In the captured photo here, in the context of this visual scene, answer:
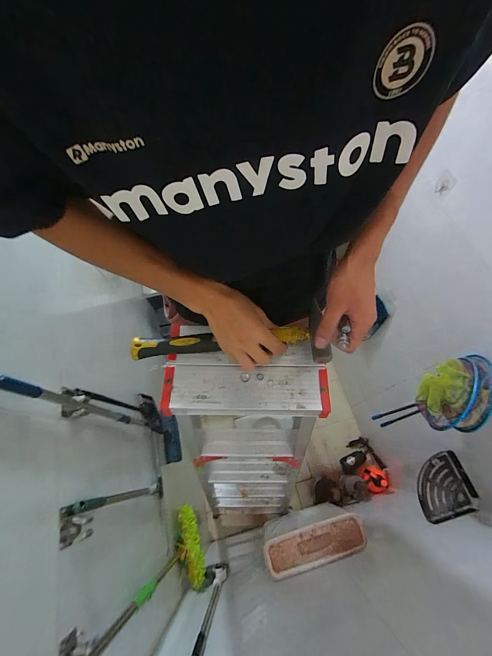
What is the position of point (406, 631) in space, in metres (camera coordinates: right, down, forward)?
(0.663, 1.256, 1.118)

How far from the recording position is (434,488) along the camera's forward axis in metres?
1.129

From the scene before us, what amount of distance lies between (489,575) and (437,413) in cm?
68.9

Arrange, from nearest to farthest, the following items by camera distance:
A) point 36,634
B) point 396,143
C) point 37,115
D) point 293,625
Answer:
point 396,143 < point 37,115 < point 36,634 < point 293,625

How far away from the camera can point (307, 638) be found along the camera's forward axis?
4.112 feet

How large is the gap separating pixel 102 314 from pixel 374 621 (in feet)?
5.796

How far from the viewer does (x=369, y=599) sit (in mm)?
1266

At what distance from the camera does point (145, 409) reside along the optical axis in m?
1.102

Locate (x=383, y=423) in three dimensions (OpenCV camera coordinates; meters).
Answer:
(0.671, 0.471, 1.340)

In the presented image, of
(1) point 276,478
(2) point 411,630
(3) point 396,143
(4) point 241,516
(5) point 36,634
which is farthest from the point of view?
(4) point 241,516

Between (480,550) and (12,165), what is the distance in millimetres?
1675

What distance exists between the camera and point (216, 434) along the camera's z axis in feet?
2.331

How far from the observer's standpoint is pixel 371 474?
1.659 meters

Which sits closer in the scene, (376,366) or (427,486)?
(427,486)

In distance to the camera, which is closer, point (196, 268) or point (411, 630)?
point (196, 268)

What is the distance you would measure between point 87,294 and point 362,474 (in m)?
1.780

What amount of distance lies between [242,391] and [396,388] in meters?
1.061

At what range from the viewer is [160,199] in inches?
10.77

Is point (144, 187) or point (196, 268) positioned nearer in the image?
point (144, 187)

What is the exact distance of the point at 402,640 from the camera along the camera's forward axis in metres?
1.107

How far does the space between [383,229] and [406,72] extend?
6.93 inches

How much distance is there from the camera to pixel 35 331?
64.4 cm

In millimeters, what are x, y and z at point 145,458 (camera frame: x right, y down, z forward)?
(-371, 485, 1035)
